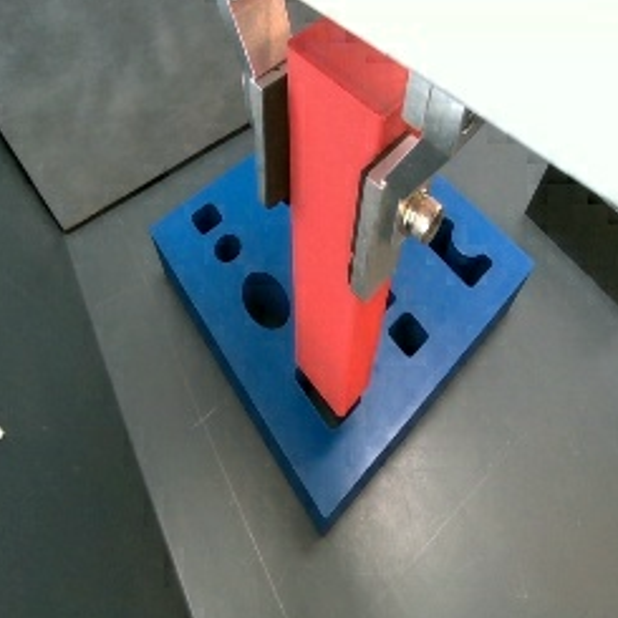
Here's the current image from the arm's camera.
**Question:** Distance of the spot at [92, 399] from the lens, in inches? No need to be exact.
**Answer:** 11

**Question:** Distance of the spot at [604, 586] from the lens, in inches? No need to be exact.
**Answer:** 11

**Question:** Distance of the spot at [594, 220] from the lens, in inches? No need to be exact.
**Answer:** 14

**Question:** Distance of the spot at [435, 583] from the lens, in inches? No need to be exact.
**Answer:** 11

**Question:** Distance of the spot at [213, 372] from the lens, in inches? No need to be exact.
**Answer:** 13

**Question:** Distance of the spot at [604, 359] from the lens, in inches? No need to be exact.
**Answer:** 14

